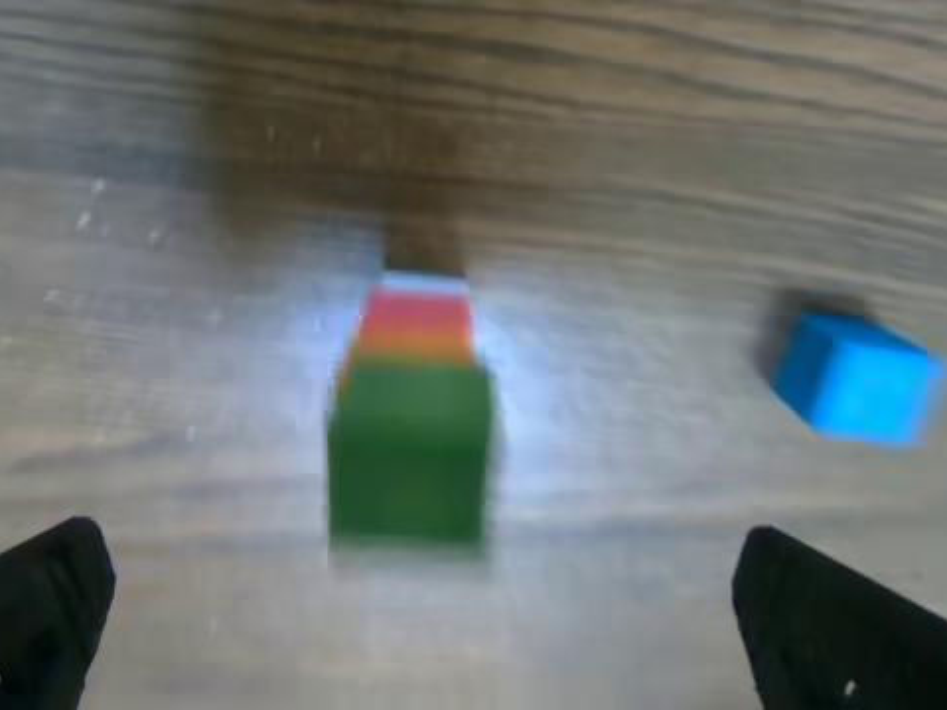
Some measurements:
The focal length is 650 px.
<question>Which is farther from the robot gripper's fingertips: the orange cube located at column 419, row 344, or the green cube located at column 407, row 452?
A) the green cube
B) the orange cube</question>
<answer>B</answer>
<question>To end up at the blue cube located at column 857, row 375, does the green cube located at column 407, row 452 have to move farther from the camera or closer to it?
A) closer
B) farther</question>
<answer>B</answer>
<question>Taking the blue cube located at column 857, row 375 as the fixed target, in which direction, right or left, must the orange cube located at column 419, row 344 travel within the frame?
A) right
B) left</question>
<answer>A</answer>
